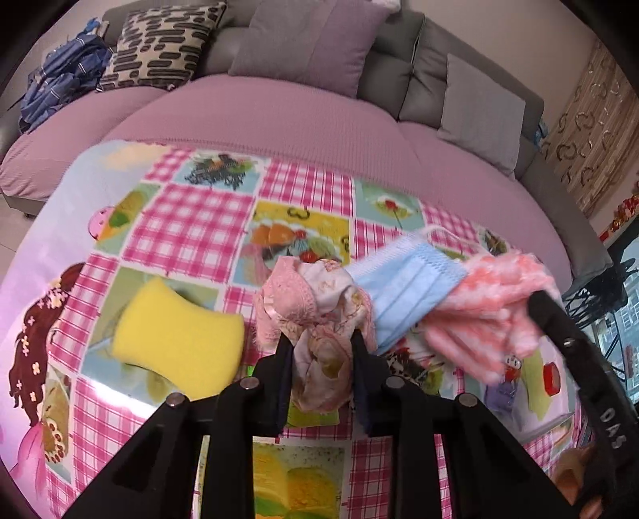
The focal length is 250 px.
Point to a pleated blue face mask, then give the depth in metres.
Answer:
[415,288], 0.145 metres

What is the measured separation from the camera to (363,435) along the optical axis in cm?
17.3

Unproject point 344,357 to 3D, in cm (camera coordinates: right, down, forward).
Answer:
(1.2, 3.7, 10.5)

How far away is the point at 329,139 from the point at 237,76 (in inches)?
18.85

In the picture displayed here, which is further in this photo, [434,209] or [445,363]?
[434,209]

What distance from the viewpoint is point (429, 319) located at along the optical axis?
0.556ft

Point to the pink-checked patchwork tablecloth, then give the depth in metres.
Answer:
(192, 224), 0.236 metres

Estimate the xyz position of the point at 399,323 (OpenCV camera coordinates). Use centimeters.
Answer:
(5.0, 3.0, 14.4)

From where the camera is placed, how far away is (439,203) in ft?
1.524

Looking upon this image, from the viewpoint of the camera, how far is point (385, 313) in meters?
0.147

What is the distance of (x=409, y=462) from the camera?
0.149 ft

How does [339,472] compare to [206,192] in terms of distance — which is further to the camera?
[206,192]

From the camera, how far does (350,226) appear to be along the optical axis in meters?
0.296

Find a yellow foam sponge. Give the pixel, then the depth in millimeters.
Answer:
(176, 335), 149 millimeters

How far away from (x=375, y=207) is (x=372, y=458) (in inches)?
12.06

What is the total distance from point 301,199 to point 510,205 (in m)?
0.669

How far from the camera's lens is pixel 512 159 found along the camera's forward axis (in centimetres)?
65.6

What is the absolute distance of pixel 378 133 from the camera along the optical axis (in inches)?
20.78

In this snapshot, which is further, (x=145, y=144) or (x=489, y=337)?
(x=145, y=144)

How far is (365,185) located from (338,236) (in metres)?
0.125
